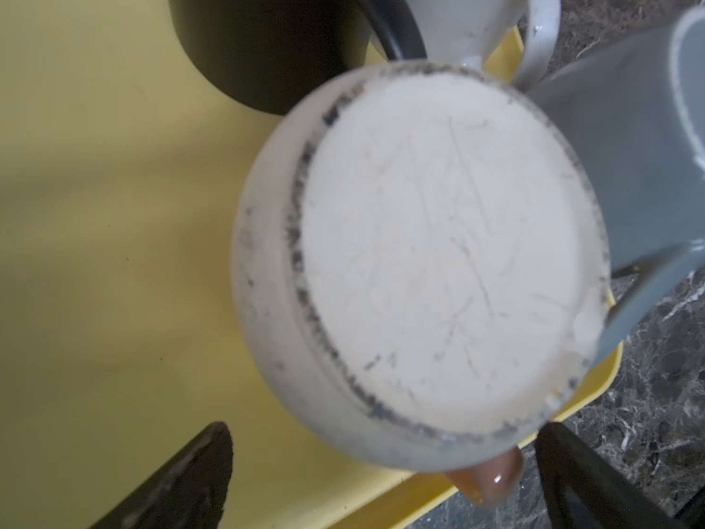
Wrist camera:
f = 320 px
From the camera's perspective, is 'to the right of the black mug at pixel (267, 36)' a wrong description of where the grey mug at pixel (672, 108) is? no
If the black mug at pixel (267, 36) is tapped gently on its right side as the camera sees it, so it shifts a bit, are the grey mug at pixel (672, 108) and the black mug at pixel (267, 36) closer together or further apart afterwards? further apart
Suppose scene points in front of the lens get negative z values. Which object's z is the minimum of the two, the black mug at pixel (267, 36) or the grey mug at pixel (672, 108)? the black mug
